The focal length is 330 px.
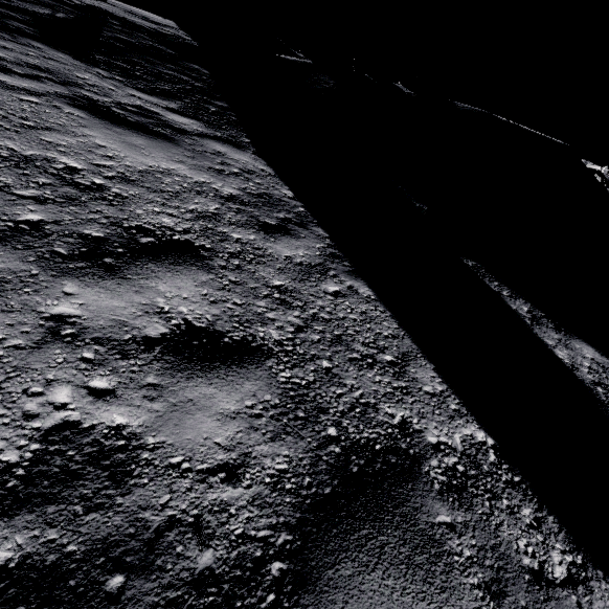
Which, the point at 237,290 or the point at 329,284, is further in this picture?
the point at 329,284

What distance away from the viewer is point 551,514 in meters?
2.05

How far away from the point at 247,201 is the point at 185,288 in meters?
1.98

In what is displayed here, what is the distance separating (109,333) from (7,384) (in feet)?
1.57

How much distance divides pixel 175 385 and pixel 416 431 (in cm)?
151

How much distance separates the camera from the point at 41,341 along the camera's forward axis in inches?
64.8

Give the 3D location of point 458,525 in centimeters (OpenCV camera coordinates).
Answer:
(81, 116, 174)

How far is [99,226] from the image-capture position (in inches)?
99.5

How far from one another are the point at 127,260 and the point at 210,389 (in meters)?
1.20

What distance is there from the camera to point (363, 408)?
83.6 inches

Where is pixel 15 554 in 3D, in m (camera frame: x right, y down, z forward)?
(-0.91, 0.79, 1.07)

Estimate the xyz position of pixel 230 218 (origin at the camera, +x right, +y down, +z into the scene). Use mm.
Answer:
(-763, -894, 3475)

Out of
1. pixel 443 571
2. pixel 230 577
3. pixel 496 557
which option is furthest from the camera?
pixel 496 557

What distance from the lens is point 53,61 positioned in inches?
223

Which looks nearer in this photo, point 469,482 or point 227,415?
point 227,415

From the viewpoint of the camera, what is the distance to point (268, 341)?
2258 mm

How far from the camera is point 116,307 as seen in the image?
1992mm

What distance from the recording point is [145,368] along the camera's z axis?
5.74 ft

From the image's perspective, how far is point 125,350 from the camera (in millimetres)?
1788

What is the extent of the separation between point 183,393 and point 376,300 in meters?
2.13

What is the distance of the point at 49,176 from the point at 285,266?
207cm

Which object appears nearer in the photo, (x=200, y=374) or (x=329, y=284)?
(x=200, y=374)

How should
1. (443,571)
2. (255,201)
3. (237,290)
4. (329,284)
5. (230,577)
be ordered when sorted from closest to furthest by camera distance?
(230,577) < (443,571) < (237,290) < (329,284) < (255,201)
